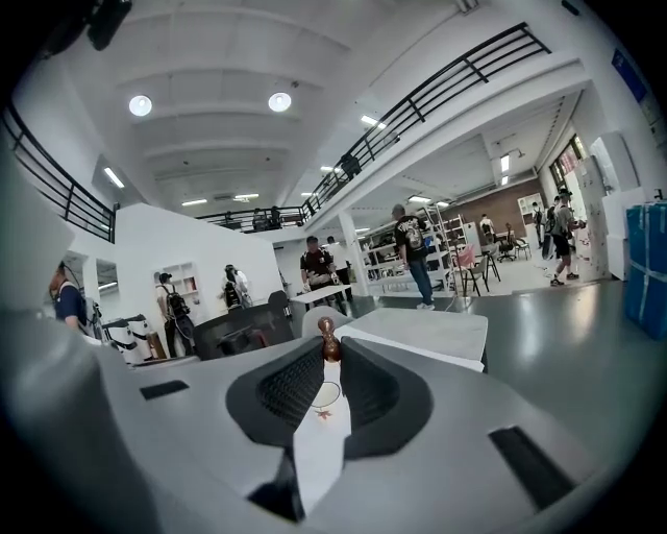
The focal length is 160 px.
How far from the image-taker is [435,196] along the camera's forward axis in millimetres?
4437

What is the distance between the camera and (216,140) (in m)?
3.711

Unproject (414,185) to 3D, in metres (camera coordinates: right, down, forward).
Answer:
(1.902, -1.895, 3.317)

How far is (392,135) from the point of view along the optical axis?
259.0 centimetres

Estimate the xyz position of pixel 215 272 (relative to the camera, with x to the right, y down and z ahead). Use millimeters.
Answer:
(-2578, 185, 2922)

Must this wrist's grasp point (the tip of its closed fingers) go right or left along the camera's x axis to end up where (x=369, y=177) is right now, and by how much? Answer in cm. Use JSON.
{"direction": "right", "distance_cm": 69.6}

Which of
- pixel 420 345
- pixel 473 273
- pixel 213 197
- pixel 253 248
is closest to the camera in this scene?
pixel 420 345

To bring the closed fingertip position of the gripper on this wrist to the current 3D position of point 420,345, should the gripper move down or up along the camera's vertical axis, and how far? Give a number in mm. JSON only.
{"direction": "down", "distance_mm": 227}

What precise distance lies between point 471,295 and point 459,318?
8.967ft

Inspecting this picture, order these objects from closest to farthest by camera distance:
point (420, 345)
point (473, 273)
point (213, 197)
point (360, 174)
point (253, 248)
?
point (420, 345) → point (473, 273) → point (360, 174) → point (253, 248) → point (213, 197)

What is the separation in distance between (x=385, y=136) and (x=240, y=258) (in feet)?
13.264

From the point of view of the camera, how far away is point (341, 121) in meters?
3.516

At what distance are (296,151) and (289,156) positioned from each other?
626 millimetres

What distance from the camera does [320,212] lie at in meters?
4.543

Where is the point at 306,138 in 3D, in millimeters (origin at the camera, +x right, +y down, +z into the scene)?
(-952, -4296, 4496)

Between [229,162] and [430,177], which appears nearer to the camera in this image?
[430,177]

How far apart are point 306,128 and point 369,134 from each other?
9.500 ft

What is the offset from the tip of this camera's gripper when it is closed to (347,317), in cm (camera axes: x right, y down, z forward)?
(10.2, 34.6, 103.1)

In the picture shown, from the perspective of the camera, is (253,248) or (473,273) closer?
(473,273)

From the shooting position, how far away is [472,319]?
48.4 centimetres

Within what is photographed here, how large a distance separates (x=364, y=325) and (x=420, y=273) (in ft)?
5.978

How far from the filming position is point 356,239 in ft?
12.678

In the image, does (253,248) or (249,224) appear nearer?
(253,248)

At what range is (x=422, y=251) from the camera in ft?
7.040

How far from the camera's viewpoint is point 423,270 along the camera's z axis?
7.153 feet

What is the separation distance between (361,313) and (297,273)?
13.009 ft

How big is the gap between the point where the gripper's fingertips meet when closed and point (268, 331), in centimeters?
73.3
